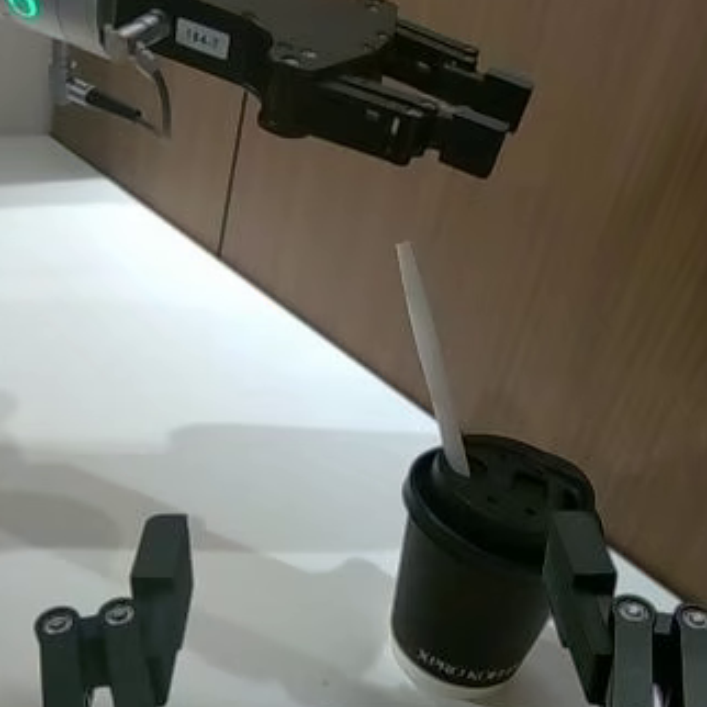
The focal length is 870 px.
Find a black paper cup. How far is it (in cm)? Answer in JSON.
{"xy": [470, 611], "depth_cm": 37.1}
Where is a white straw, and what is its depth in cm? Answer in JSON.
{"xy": [459, 457], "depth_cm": 38.2}
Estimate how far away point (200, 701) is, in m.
0.38
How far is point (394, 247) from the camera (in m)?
0.64
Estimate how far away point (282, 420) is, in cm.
58.7
